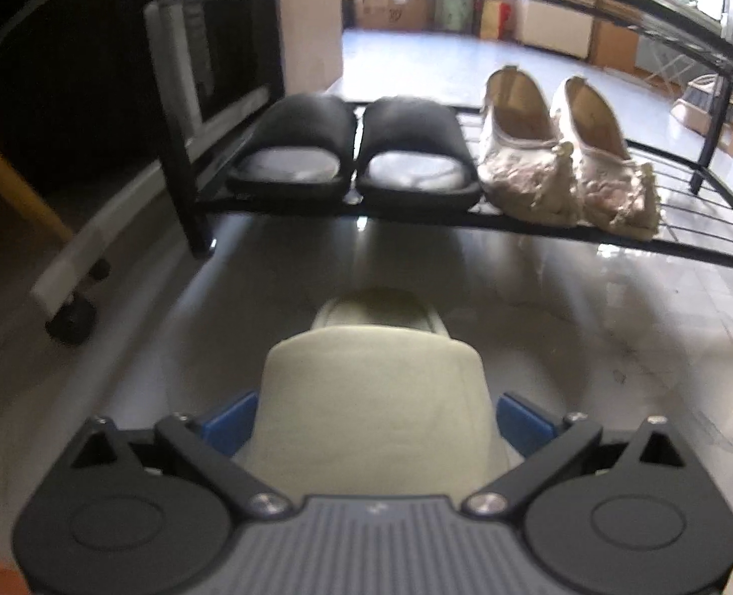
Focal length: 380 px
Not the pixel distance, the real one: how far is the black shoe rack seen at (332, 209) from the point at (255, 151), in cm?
It comes to 9.0 cm.

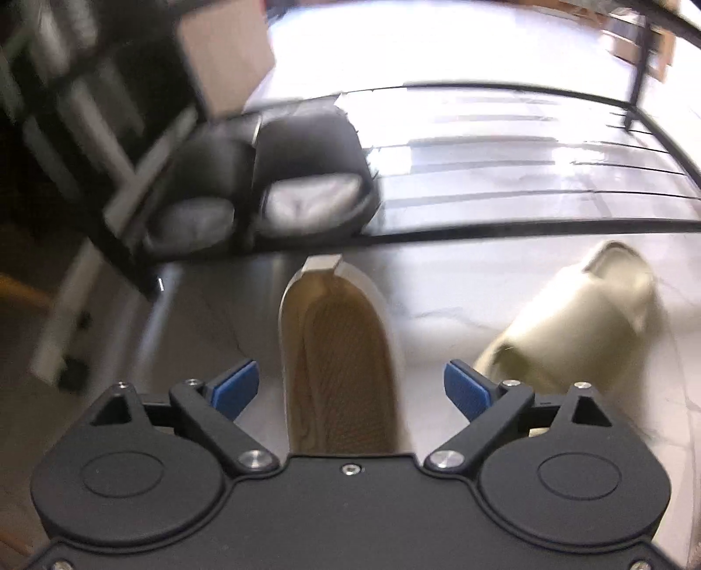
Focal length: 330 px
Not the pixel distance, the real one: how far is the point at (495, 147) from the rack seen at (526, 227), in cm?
It comes to 19.6 cm.

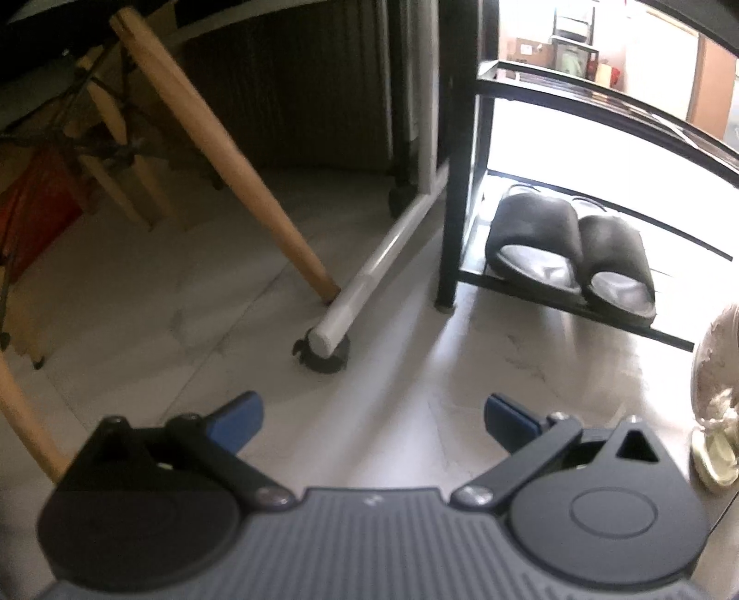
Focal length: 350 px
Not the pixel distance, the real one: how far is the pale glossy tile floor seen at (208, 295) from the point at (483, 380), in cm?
It comes to 37.0 cm.

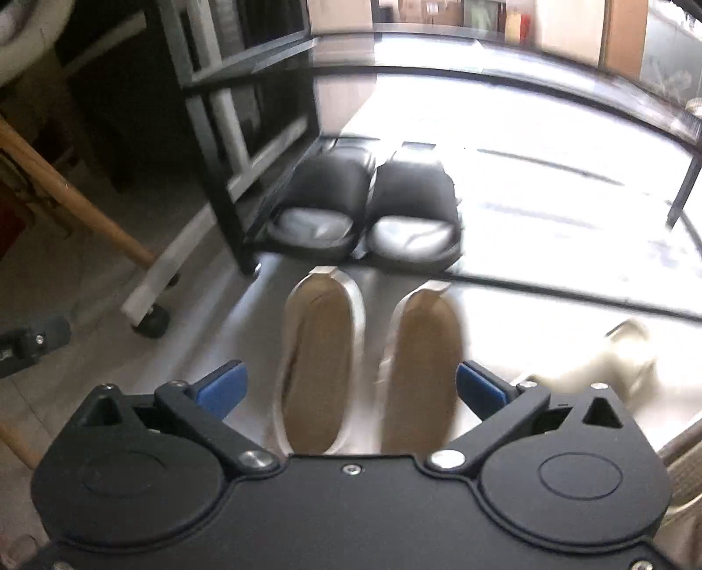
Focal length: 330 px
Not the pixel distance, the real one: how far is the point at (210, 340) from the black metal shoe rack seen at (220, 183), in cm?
It comes to 18.6 cm.

